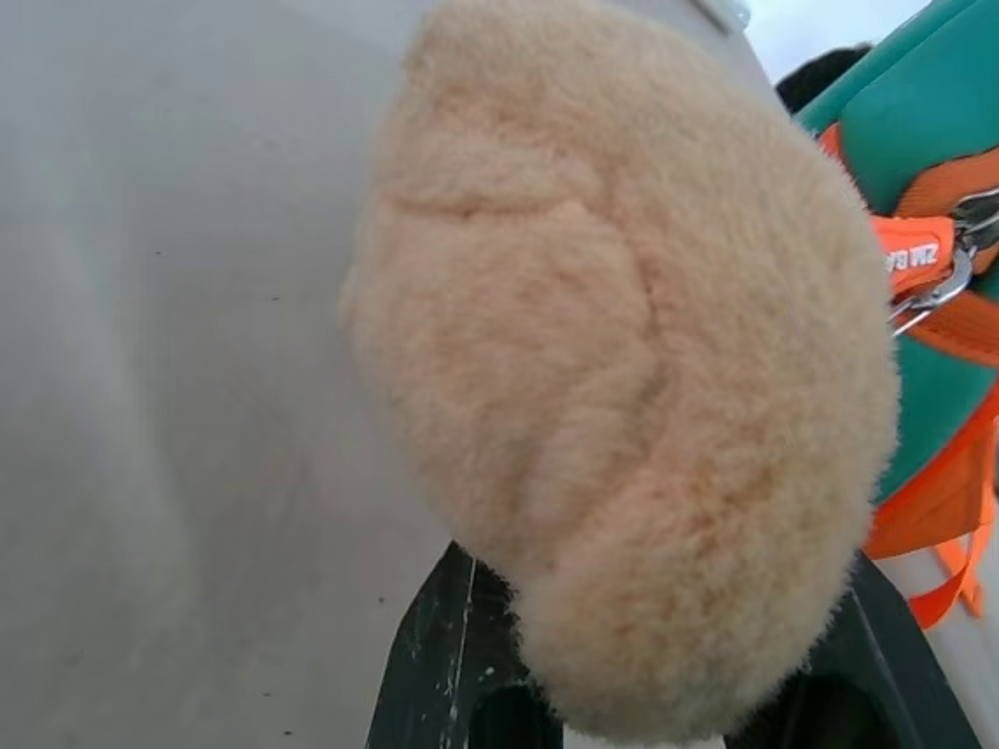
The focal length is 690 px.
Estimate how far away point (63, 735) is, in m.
0.09
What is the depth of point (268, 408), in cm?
13.5
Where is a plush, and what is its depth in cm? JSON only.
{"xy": [616, 289], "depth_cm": 5.7}
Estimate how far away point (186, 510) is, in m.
0.12
